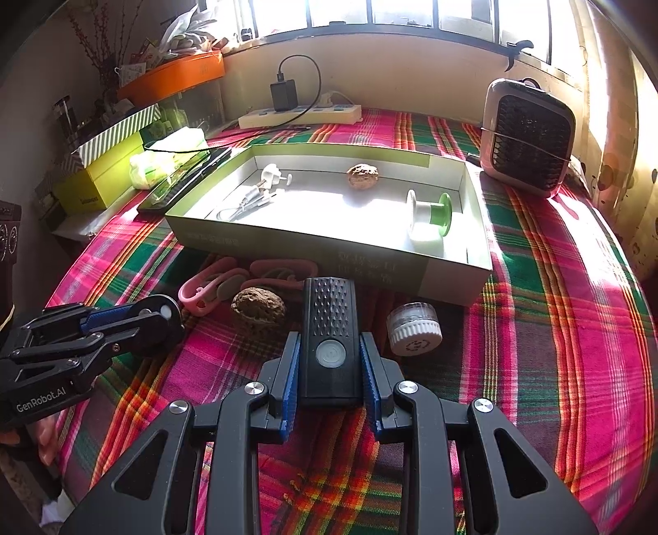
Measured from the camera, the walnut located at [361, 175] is 22 cm away.
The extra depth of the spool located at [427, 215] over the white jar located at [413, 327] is 6 cm.
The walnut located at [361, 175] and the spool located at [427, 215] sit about 8 cm from each other.
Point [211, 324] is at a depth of 15 cm.
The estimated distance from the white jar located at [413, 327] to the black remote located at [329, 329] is 4 cm.
